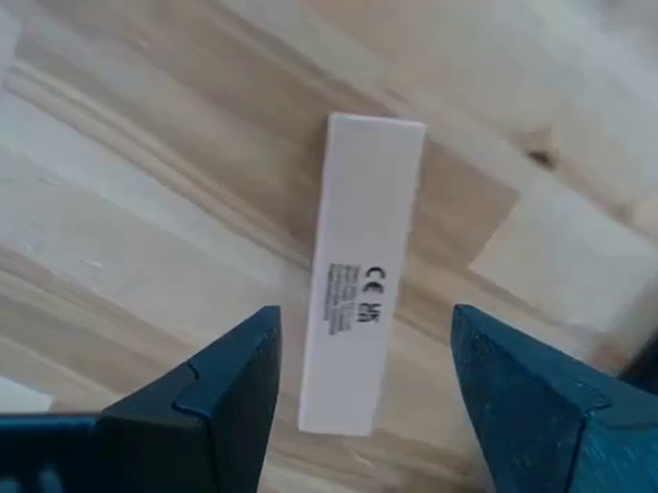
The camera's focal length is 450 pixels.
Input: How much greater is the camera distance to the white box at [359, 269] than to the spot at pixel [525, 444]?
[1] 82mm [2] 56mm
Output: 1
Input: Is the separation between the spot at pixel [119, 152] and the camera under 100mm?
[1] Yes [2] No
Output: 2
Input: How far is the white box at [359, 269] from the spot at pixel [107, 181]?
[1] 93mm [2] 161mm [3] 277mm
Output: 1
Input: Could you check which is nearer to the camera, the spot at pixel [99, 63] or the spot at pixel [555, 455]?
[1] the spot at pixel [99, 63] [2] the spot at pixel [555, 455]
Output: 2
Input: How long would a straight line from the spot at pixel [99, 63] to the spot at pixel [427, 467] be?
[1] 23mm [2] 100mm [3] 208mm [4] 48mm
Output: 3
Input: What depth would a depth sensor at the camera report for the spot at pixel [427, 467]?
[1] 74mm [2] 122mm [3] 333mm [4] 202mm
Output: 4
